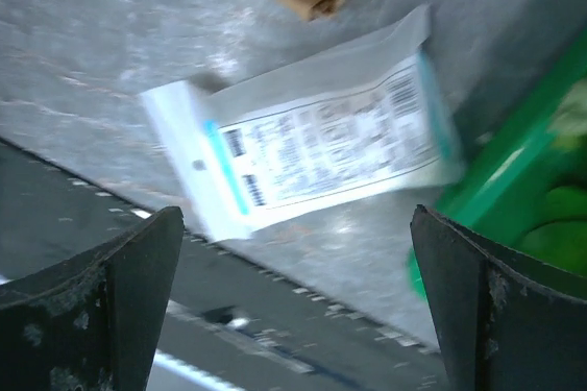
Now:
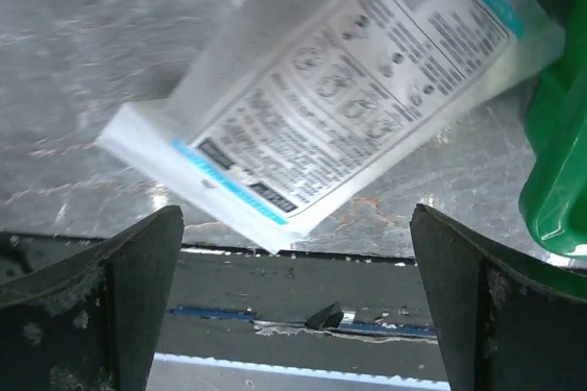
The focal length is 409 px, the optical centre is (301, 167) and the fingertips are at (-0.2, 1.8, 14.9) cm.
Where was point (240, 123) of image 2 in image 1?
[265, 130]
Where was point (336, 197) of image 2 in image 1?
[293, 209]
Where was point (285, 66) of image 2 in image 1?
[312, 110]
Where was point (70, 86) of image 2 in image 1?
[135, 47]
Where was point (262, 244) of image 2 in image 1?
[209, 229]
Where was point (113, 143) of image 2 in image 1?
[152, 103]
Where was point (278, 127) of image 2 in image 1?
[288, 143]
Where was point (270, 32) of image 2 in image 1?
[310, 87]
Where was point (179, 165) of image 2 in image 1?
[191, 141]
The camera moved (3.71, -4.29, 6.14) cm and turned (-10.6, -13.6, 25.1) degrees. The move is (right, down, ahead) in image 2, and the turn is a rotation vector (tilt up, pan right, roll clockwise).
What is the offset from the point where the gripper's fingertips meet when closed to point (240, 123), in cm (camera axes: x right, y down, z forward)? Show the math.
Match in image 1: (265, 130)
Lens distortion: small
With the camera's turn undone = (265, 130) rotated by (10.6, 13.6, -25.1) degrees = (330, 52)
Shift in x = 330 − 240 = 90 px
Pixels from centre = 330 − 301 = 29 px
Depth = (focal length × move right − pixels from centre × move ahead) / shift = (409 × 3.71 − 29 × 6.14) / 90 = (1517.39 − 178.06) / 90 = 1339.33 / 90 = 14.9 cm
Right of the camera = (x − centre x) × depth / focal length = (240 − 301) × 14.9 / 409 = -2.2 cm
Down from the camera = (y − centre y) × depth / focal length = (123 − 167) × 14.9 / 409 = -1.6 cm
From the fingertips = (right, down, depth) − fingertips = (-2.2, -1.6, 14.9) − (-0.2, 1.8, 14.9) = (-2.0, -3.4, 0.0) cm
Between the fingers? no
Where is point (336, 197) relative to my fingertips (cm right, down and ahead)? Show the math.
Match in image 1: (293, 209)
Lens distortion: small
With the camera's turn undone = (293, 209) rotated by (10.6, 13.6, -25.1) degrees = (391, 113)
Shift in y = 113 − 197 = -84 px
Pixels from centre = 113 − 167 = -54 px
Depth = (focal length × move down − pixels from centre × move ahead) / shift = (409 × (-4.29) − (-54) × 6.14) / (-84) = (-1754.61 − (-331.56)) / (-84) = -1423.05 / (-84) = 16.9 cm
Right of the camera = (x − centre x) × depth / focal length = (336 − 301) × 16.9 / 409 = 1.4 cm
Down from the camera = (y − centre y) × depth / focal length = (197 − 167) × 16.9 / 409 = 1.2 cm
From the fingertips = (right, down, depth) − fingertips = (1.4, 1.2, 16.9) − (-0.2, 1.8, 14.9) = (1.6, -0.6, 2.0) cm
Between the fingers? no
